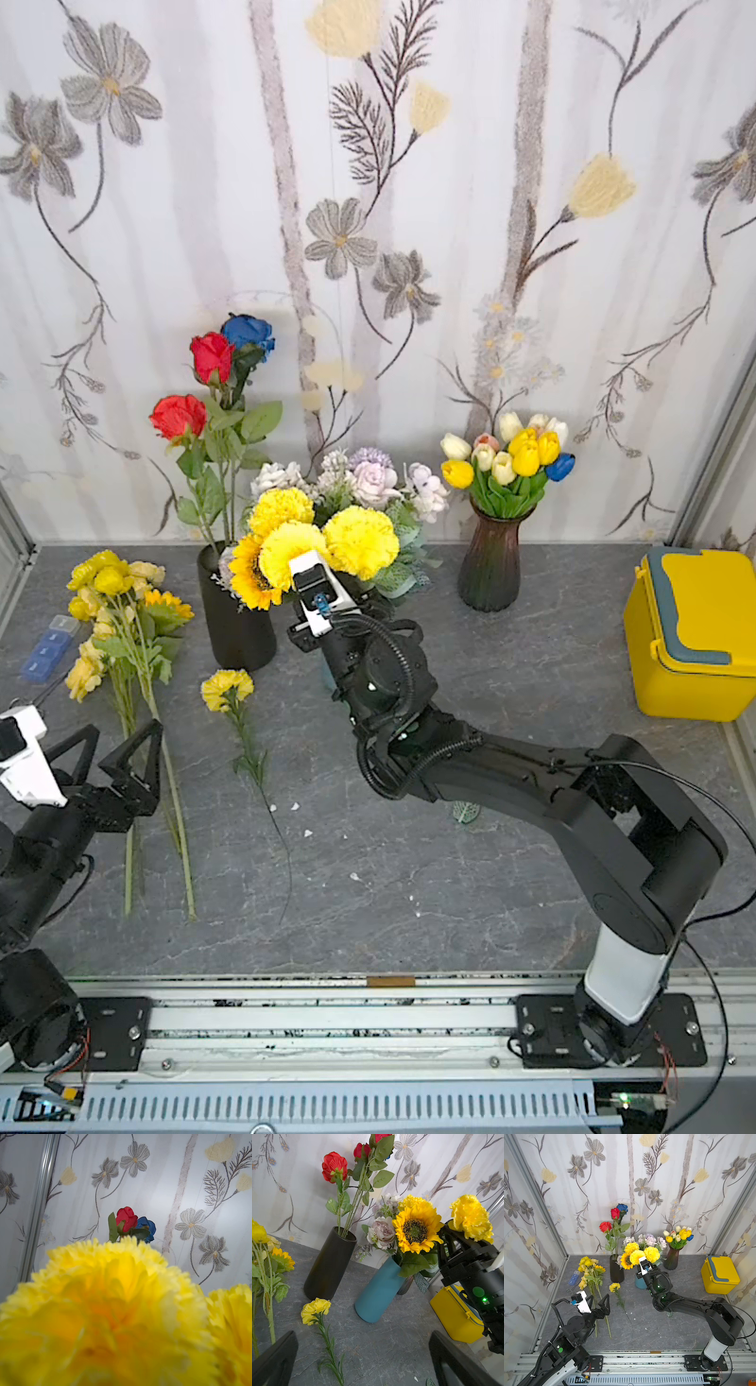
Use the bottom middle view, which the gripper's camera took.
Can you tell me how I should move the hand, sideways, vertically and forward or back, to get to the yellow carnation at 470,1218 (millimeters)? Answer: Approximately 172 millimetres to the right, 41 millimetres up and 164 millimetres forward.
